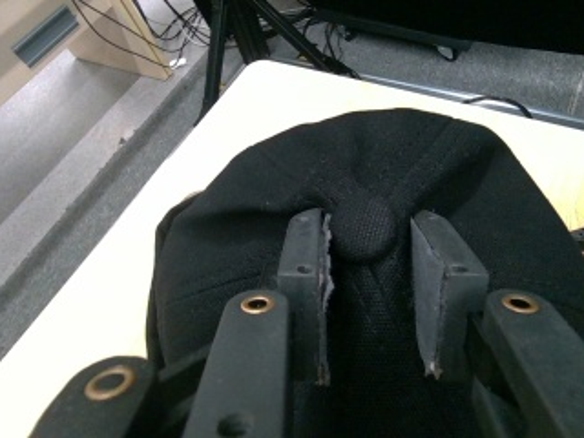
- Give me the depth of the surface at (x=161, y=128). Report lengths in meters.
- It's 1.525 meters away.
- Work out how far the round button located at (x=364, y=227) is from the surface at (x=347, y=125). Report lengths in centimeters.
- Looks like 5.7 centimeters.
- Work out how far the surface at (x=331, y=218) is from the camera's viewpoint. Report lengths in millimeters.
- 112 millimeters.
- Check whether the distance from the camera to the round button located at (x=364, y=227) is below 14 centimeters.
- yes
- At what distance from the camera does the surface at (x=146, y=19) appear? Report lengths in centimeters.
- I'd estimate 158.0 centimeters.
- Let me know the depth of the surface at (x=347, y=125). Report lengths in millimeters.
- The depth is 147 millimeters.
